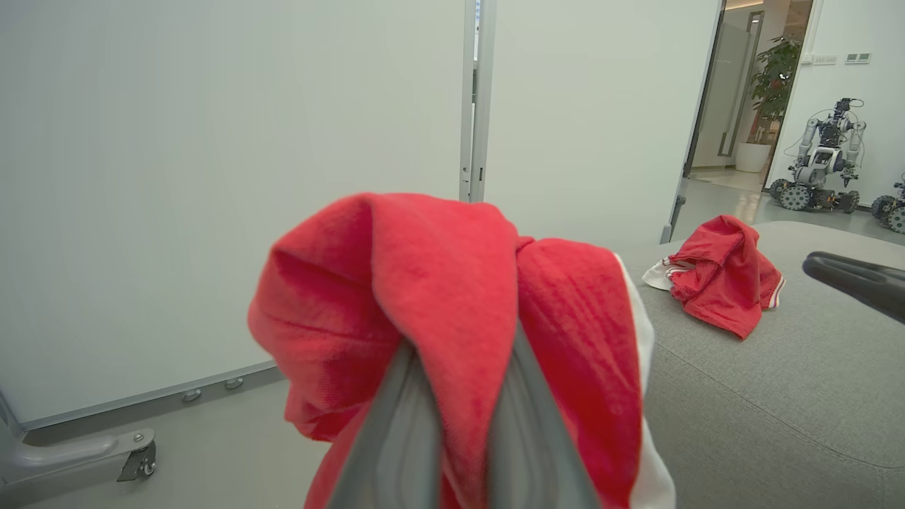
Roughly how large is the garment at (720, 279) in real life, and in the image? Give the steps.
Actual size ~ 13.4 cm
Opposite edges: (688, 313), (756, 243)
Size in the image = sqrt((756 - 688)**2 + (313 - 243)**2) = 98 px
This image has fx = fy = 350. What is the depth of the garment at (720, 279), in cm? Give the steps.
Depth = focal length * actual size / size in the image = 350 * 13.4 / 98 = 47.9 cm
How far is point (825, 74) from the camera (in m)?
2.834
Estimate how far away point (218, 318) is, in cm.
71.2
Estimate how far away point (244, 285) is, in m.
0.716
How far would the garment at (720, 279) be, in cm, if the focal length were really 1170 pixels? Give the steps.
Depth = focal length * actual size / size in the image = 1170 * 13.4 / 98 = 160.0 cm
